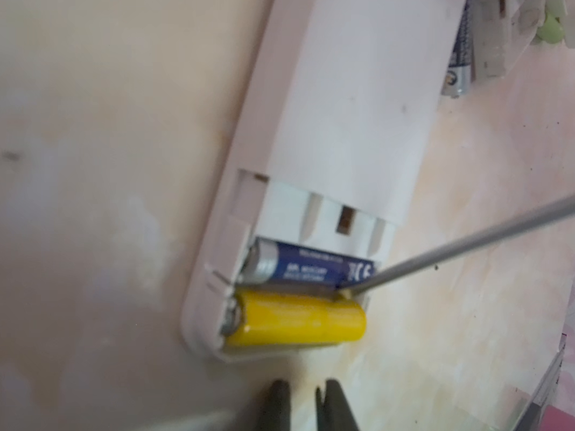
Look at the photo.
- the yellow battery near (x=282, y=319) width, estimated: 10 mm
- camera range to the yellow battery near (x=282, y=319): 76 mm
